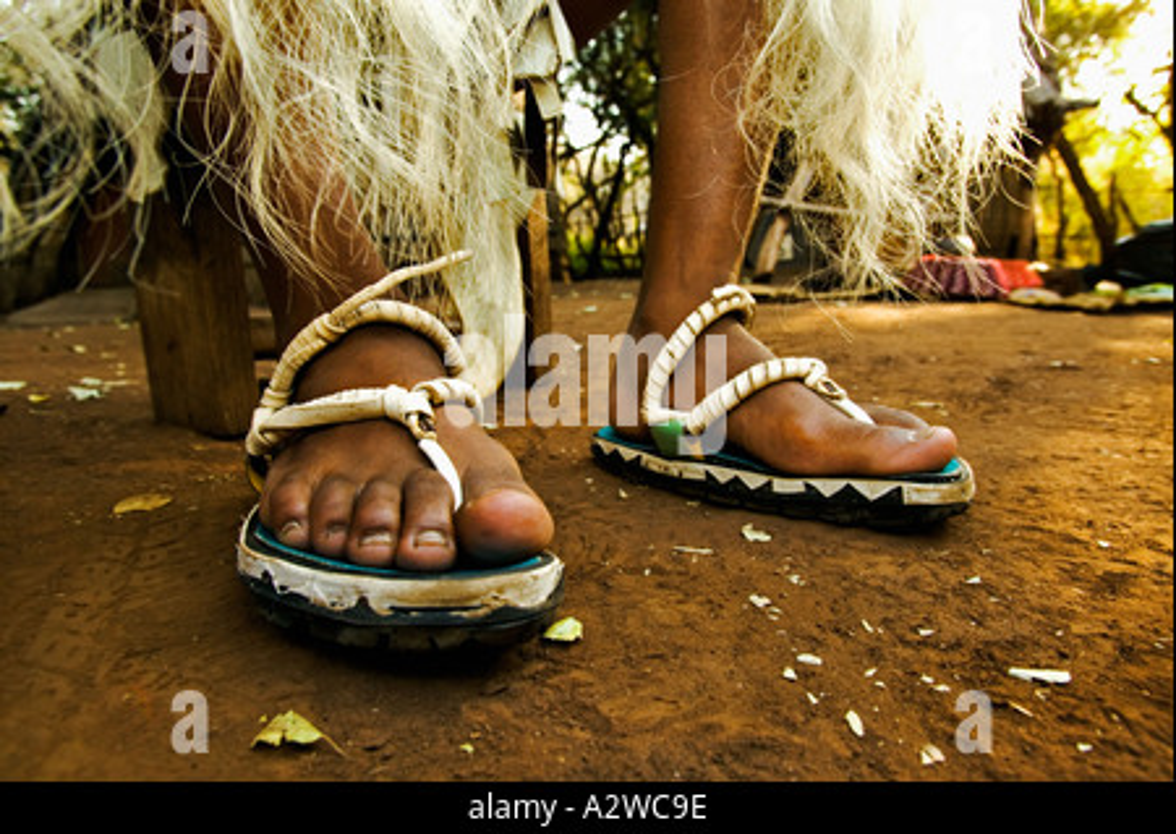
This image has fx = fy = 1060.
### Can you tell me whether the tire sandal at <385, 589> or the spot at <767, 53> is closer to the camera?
tire sandal at <385, 589>

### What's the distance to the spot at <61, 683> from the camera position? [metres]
0.347

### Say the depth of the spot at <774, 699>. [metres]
0.350

